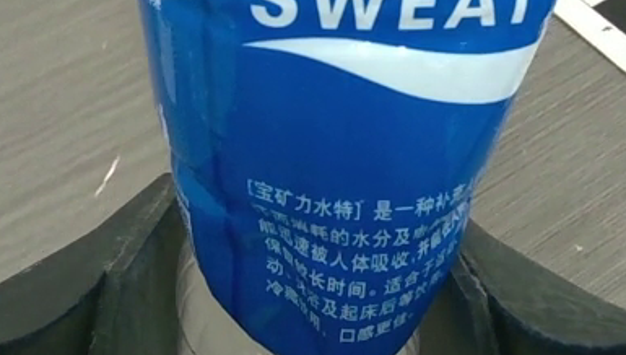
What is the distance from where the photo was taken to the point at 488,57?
75 mm

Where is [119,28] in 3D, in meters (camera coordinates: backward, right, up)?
(-0.429, -0.120, 0.093)

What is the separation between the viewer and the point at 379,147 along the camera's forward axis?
0.078 m

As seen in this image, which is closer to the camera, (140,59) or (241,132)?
(241,132)

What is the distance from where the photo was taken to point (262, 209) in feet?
0.287

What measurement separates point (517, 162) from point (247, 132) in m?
0.292

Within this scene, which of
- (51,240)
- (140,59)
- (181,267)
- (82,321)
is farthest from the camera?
(140,59)

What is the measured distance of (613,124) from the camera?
35.8 cm

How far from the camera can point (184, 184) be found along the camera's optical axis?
97 millimetres

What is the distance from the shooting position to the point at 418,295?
0.095 metres

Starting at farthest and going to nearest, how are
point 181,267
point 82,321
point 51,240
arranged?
1. point 51,240
2. point 181,267
3. point 82,321

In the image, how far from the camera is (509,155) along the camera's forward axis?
0.354 metres

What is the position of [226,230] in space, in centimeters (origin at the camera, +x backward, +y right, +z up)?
(-9.4, -1.1, -0.7)

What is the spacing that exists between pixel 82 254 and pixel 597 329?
6.8 cm

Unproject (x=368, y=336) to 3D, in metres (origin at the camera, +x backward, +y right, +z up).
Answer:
(-0.096, 0.007, -0.021)

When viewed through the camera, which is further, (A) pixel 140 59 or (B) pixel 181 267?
(A) pixel 140 59

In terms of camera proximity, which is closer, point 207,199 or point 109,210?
point 207,199

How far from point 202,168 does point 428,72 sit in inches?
1.29

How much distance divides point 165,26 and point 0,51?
1.290 feet

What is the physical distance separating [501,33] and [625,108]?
32.2cm

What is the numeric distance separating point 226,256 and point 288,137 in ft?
0.085

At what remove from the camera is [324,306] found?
3.65 inches

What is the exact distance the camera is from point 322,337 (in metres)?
0.096
